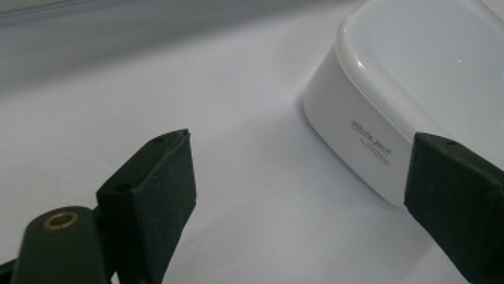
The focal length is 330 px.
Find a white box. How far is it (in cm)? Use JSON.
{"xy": [429, 68], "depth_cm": 16.5}
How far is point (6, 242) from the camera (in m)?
0.134
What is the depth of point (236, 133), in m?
0.187
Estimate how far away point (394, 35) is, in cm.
16.4
